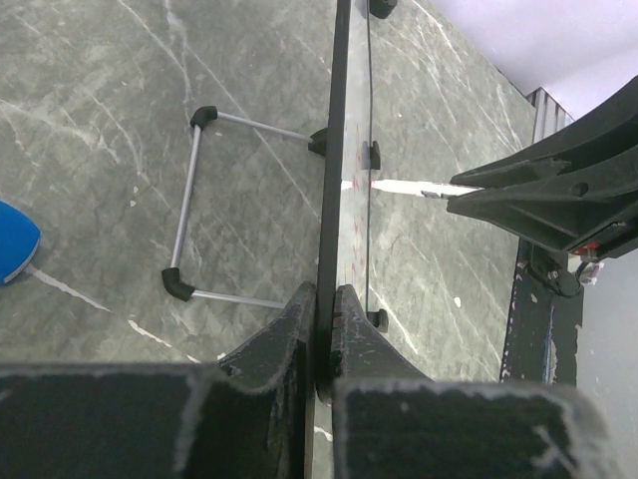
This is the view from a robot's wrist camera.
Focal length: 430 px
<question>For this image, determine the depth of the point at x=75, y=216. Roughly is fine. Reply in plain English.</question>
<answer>Around 276 mm.</answer>
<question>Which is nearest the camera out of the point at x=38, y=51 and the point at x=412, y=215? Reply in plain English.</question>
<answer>The point at x=38, y=51 is the nearer one.</answer>
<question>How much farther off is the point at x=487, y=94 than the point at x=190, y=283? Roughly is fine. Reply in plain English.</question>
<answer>by 310 mm</answer>
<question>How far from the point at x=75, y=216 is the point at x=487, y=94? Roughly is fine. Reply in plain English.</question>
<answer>Straight line: 552 mm.</answer>
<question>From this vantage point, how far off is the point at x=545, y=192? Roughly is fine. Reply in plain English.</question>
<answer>Roughly 231 mm.</answer>
